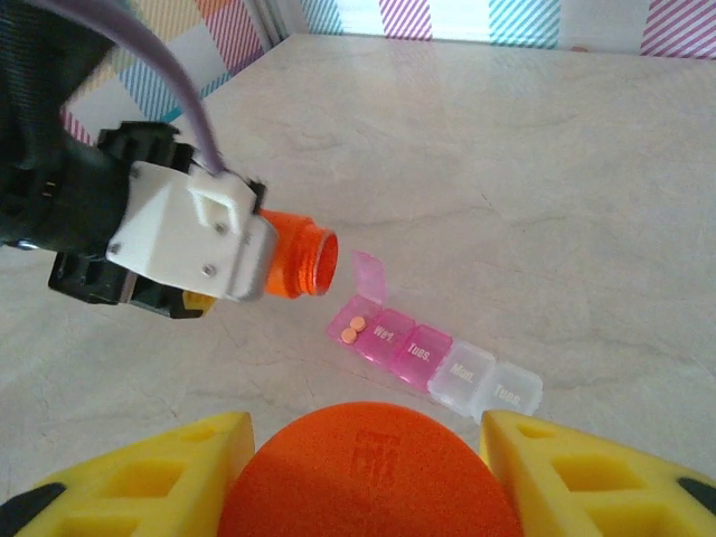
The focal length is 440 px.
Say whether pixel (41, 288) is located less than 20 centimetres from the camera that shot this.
No.

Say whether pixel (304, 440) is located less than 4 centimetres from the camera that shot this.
No.

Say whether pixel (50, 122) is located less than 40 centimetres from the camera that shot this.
Yes.

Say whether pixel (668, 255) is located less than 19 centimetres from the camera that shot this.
No.

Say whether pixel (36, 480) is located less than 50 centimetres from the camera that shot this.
Yes.

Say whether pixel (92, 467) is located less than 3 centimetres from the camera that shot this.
No.

